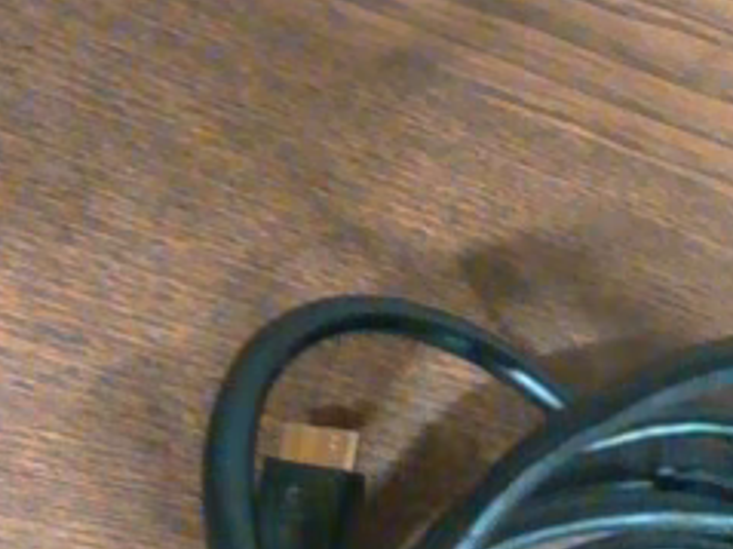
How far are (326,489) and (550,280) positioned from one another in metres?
0.052

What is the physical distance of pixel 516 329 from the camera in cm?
16.6

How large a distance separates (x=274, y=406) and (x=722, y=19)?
0.103m

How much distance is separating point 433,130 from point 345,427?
0.051 m

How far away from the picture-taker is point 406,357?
0.164 m

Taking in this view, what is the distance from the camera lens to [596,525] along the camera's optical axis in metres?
0.138

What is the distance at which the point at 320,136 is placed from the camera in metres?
0.165

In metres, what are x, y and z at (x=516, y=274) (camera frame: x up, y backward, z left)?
(0.000, -0.167, -0.026)

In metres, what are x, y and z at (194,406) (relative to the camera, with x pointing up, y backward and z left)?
(-0.021, -0.160, 0.026)

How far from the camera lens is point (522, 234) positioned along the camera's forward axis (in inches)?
6.58

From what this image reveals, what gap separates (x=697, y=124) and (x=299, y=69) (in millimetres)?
69

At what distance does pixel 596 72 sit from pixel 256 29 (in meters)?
0.057

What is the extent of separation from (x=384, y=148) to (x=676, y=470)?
0.229 ft

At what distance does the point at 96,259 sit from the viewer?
16.0cm

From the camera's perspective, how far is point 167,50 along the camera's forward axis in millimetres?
164

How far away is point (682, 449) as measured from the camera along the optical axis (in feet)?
0.490

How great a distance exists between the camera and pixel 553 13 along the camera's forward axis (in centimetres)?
17.1

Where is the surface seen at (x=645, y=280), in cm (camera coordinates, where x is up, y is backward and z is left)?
(-0.1, -16.9, -4.9)
